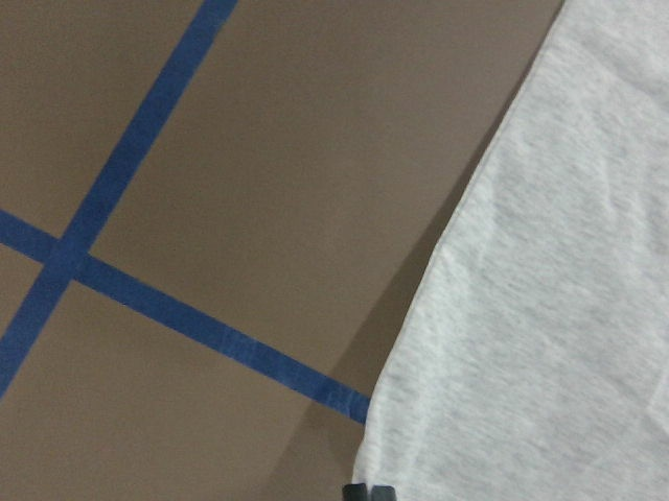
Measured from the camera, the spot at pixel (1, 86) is 16.3 centimetres away.
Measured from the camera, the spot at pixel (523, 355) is 19.4 centimetres away.
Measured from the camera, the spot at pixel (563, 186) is 19.3 centimetres away.
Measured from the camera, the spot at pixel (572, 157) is 19.3 centimetres away.
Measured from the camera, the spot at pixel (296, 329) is 17.9 centimetres away.
